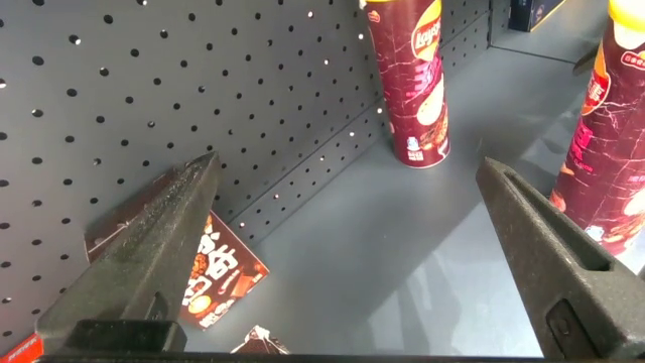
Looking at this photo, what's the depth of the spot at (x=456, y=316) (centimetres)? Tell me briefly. The distance between the lens and the spot at (x=456, y=316) is 27.2 centimetres.
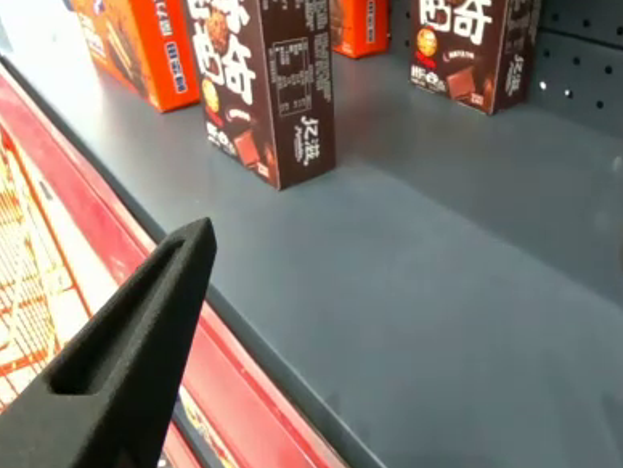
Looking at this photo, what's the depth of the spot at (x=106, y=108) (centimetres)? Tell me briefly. The distance between the lens and the spot at (x=106, y=108) is 49.0 centimetres.
